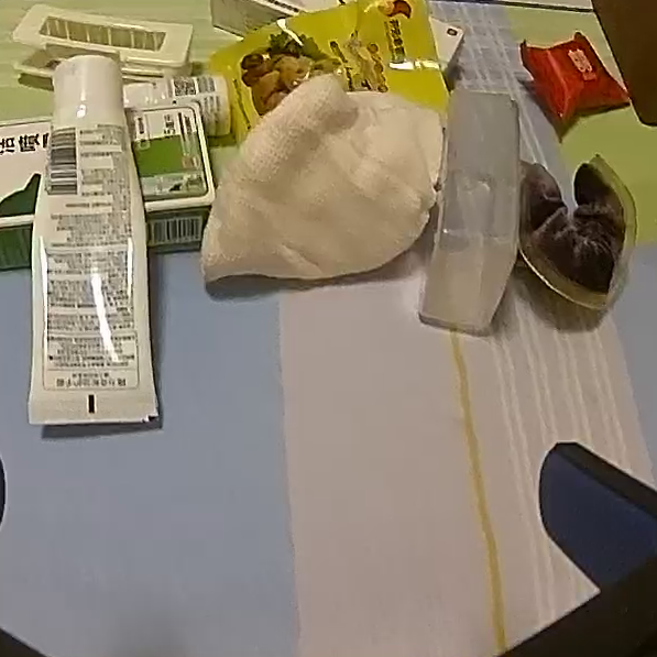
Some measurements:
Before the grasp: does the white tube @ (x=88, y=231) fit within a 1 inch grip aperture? nope
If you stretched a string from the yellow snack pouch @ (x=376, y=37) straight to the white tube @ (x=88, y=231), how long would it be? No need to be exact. approximately 7 inches
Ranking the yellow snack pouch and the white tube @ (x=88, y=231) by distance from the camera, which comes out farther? the yellow snack pouch
